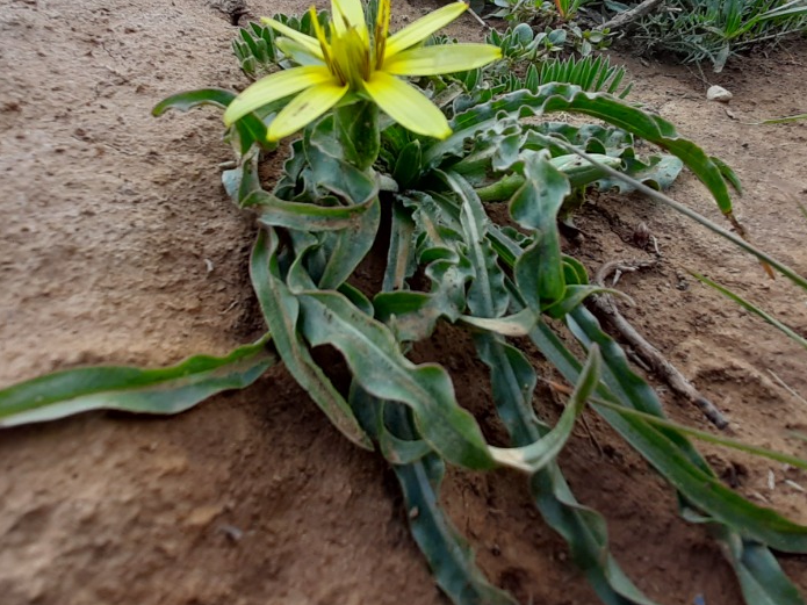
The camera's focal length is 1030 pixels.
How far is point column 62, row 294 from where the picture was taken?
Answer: It's about 19 centimeters away.
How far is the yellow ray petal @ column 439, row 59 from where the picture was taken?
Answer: It's about 19 centimeters away.
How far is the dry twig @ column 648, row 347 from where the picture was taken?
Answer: It's about 22 centimeters away.
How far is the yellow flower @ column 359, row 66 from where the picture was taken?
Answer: It's about 18 centimeters away.
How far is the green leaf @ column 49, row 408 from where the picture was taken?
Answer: It's about 16 centimeters away.
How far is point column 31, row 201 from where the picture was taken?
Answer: It's about 20 centimeters away.
